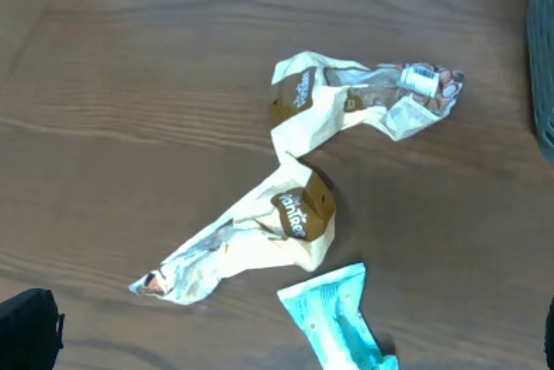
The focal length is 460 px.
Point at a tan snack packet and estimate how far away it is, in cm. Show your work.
Location: (273, 232)
Opposite edges: (191, 303), (328, 189)
Span in pixels = √((328 - 191)² + (303 - 189)²) = 178 px
Actual span ≈ 17.7 cm
Depth = focal length × actual span / span in pixels = 460 × 17.7 / 178 = 45.7 cm
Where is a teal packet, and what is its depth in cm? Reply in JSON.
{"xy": [322, 300], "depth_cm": 40.3}
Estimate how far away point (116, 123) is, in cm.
60.0
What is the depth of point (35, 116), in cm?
63.6
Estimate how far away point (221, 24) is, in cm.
64.2
